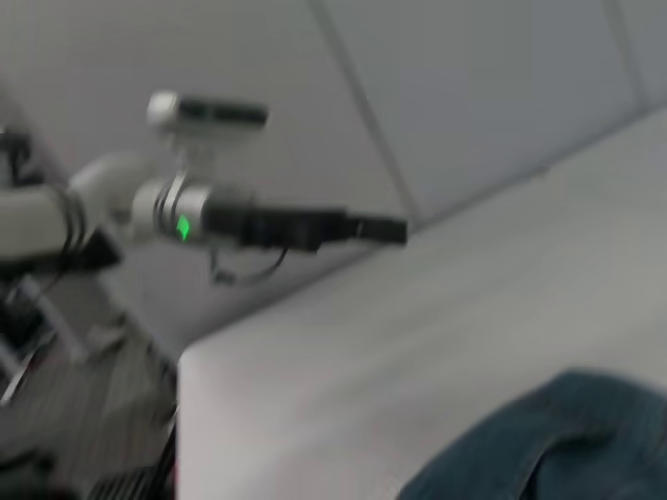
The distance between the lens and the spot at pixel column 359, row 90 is 0.845 metres.
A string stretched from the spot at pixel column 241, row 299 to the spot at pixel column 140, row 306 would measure 0.143 metres.
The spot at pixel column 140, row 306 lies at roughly 0.911 metres from the camera.
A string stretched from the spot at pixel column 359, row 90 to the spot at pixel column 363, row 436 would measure 0.475 metres.
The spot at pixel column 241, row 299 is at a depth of 0.942 metres.
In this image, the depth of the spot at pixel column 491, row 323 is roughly 0.631 metres.
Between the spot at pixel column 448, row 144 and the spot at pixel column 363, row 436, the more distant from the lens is the spot at pixel column 448, row 144.
